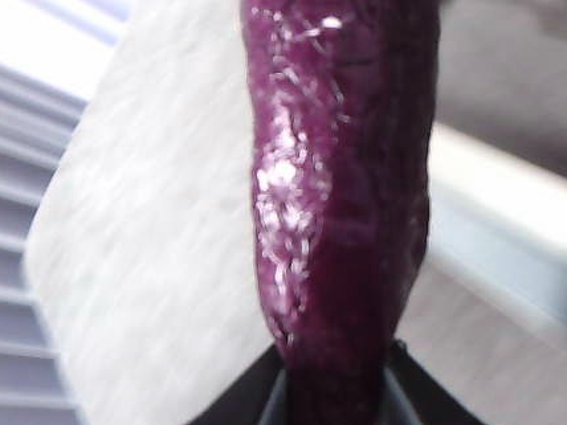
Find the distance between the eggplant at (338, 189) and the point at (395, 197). 10 millimetres.
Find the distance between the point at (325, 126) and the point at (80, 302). 462 millimetres.
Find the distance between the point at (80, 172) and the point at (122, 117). 78 millimetres.
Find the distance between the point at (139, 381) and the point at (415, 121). 363 millimetres.
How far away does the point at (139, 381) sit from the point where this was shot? 415 millimetres.
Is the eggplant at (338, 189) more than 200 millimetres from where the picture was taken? No.
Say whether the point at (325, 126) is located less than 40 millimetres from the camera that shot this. No.
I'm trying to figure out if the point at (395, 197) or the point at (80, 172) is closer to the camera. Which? The point at (395, 197).
